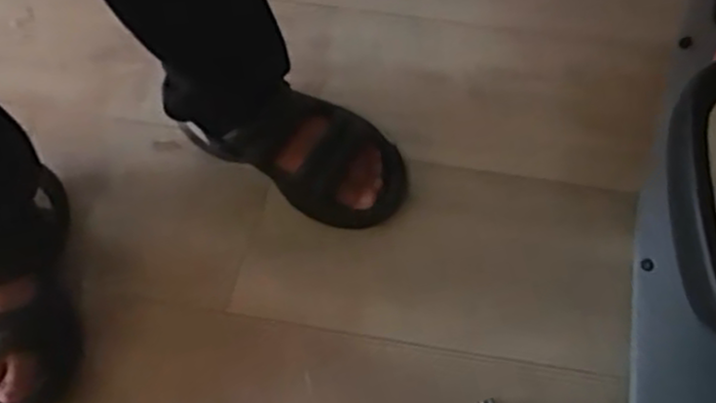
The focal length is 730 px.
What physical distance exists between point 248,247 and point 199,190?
0.092 meters

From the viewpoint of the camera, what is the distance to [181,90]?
737mm

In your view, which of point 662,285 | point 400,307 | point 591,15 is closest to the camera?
point 662,285

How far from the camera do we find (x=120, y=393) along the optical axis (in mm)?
744

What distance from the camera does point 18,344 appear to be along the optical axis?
750mm

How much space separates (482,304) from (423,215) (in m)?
0.116

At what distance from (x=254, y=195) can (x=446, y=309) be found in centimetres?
24.7

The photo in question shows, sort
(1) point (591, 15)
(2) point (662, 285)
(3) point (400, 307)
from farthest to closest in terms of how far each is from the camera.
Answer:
(1) point (591, 15)
(3) point (400, 307)
(2) point (662, 285)

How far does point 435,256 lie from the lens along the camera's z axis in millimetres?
737

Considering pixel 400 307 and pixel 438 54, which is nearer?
pixel 400 307

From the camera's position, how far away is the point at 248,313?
0.759m

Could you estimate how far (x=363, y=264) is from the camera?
0.752m

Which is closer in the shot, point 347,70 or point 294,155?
point 294,155

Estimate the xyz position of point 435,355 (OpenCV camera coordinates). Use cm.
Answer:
(7.7, 14.7, 69.7)

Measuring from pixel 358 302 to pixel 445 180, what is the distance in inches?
6.12

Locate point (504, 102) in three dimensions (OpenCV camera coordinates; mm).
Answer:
(168, -113, 816)

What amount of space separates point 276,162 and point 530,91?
0.294m

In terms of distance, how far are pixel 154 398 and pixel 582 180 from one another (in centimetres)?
46.2

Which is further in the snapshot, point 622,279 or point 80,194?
point 80,194

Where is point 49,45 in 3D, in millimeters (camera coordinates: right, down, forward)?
(-353, -187, 966)

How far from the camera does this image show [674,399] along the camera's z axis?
56.0 centimetres

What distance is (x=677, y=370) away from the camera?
0.573m

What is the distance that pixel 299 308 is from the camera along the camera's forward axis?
0.750 metres
